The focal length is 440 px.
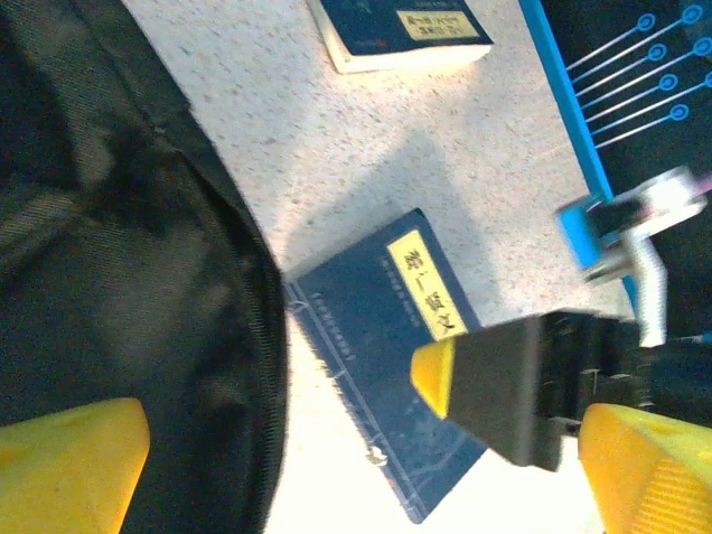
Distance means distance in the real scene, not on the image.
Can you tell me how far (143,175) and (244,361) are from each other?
0.092 metres

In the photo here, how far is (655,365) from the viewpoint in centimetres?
18.0

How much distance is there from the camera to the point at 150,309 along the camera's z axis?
7.08 inches

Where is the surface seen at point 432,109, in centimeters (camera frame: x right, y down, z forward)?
(7.0, -14.3, 39.4)

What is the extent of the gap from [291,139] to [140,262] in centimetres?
15.7

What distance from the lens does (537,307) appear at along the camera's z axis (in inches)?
16.63

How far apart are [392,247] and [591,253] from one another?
0.462 feet

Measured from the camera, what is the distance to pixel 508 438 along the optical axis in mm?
170

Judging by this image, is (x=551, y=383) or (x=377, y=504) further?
(x=377, y=504)

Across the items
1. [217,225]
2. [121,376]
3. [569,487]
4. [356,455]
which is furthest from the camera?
[569,487]

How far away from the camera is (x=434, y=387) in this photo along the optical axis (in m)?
0.194

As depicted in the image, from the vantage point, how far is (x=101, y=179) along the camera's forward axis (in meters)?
0.180

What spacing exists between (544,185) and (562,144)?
7.8 centimetres

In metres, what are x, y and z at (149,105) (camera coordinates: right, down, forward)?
(-0.088, -0.069, 0.184)

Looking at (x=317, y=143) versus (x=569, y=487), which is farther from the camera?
(x=569, y=487)

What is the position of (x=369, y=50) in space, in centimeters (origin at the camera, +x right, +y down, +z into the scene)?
(1.1, -16.9, 33.9)

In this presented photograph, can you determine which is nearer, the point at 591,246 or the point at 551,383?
the point at 551,383

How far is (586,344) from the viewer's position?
0.168 m

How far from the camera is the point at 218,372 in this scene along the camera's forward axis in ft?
0.612

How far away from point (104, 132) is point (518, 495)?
1.264 ft

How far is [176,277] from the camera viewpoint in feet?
0.614

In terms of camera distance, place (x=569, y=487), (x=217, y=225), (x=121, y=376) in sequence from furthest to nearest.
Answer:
(x=569, y=487)
(x=217, y=225)
(x=121, y=376)

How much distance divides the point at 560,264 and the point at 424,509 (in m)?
0.290
